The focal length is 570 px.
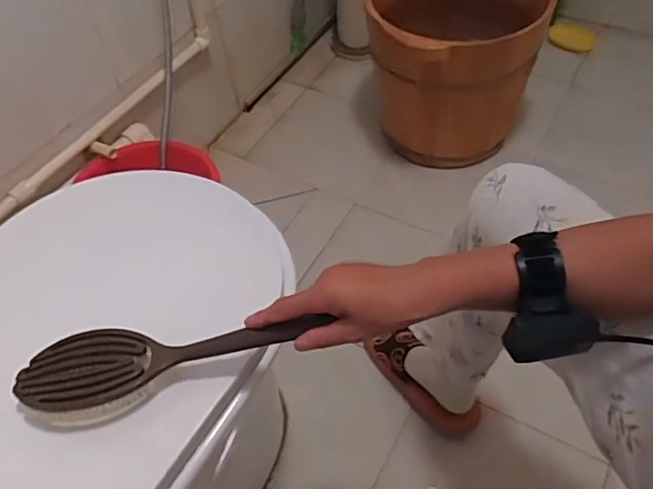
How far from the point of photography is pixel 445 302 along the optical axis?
1.496ft

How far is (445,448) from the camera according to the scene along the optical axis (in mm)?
892

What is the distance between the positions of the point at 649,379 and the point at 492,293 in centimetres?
16.4

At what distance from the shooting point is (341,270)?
0.48 meters

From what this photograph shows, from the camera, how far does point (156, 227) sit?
0.68m

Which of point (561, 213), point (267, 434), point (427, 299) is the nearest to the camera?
point (427, 299)

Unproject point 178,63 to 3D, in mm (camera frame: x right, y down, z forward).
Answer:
(-302, -370, 1160)

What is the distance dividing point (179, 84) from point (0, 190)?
0.43 metres

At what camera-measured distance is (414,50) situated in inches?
40.30

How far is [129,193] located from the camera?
68.6 centimetres

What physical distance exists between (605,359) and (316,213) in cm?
77.1

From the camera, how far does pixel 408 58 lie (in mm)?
1033

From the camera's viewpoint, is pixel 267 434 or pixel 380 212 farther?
pixel 380 212

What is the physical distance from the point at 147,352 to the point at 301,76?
1.15 m

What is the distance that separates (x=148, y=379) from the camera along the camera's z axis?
49.7cm

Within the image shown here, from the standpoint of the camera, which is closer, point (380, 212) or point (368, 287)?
point (368, 287)

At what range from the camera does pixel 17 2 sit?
2.990 feet

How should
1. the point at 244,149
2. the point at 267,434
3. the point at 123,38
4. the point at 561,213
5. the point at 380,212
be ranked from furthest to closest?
the point at 244,149, the point at 380,212, the point at 123,38, the point at 267,434, the point at 561,213

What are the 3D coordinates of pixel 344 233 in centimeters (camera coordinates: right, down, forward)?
(3.7, -2.2, 117.8)

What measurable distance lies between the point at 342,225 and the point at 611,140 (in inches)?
28.73

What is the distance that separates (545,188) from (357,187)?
0.73 metres

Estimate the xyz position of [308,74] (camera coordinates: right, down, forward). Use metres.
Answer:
(-0.048, -0.458, 1.530)
